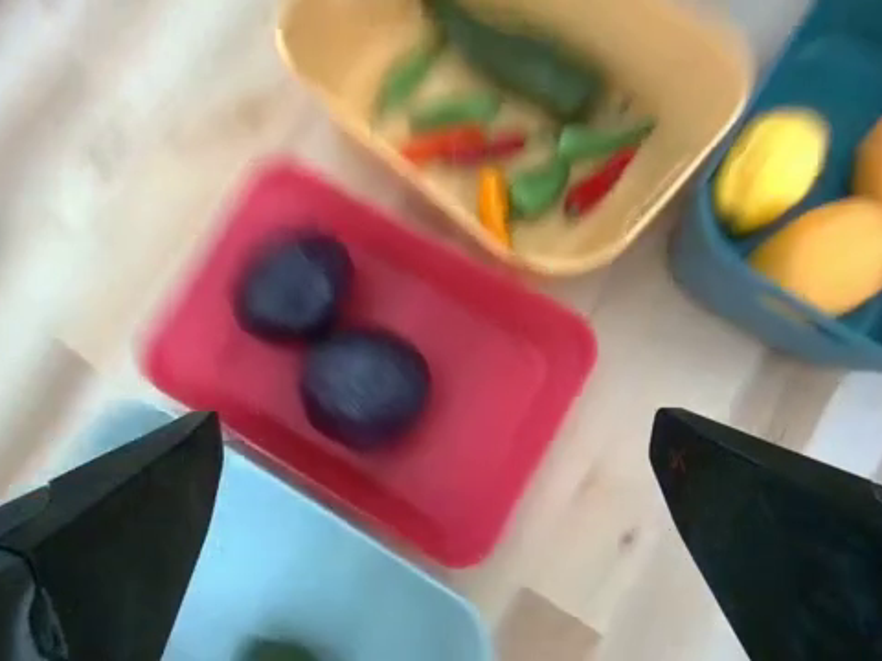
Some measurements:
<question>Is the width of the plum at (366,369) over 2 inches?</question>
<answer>Yes</answer>
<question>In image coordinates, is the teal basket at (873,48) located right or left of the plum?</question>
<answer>right</answer>
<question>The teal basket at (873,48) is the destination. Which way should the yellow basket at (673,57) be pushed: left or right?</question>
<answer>right</answer>
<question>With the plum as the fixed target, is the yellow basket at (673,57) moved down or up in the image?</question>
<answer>down</answer>
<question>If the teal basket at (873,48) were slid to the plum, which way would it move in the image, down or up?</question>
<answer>down</answer>
